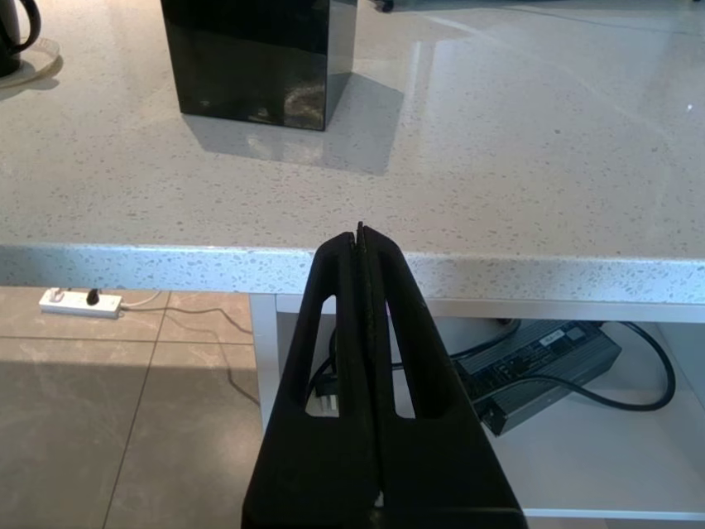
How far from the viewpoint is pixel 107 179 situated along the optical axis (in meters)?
0.356

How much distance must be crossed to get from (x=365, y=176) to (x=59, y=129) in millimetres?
241

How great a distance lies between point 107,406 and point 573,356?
961 mm

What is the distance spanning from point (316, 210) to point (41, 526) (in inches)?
39.81

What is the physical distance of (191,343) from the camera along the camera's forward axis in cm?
128.7

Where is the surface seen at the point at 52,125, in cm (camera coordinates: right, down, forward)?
(-23.5, -10.9, 40.1)

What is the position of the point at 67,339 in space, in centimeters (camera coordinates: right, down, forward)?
(-70.5, 18.4, 126.5)

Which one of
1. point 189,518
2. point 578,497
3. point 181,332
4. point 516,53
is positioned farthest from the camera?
point 181,332

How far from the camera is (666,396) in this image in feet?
2.391

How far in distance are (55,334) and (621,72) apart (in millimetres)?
1291

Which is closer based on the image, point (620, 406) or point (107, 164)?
point (107, 164)

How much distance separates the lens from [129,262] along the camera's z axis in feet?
1.064

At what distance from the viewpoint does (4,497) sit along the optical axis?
1005 millimetres

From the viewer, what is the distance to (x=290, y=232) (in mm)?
327

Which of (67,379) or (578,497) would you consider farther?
(67,379)

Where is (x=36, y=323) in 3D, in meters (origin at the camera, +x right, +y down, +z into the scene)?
(-0.798, 0.148, 1.288)

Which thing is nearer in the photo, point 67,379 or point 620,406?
point 620,406

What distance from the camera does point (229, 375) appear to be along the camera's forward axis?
123.6 cm

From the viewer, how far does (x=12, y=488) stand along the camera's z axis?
1018mm

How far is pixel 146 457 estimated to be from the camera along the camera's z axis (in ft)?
3.564

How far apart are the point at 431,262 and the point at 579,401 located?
507 millimetres

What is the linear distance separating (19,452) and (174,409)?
0.326 m

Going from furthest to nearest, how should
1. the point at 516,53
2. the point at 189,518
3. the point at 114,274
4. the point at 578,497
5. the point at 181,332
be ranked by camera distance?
1. the point at 181,332
2. the point at 189,518
3. the point at 578,497
4. the point at 516,53
5. the point at 114,274
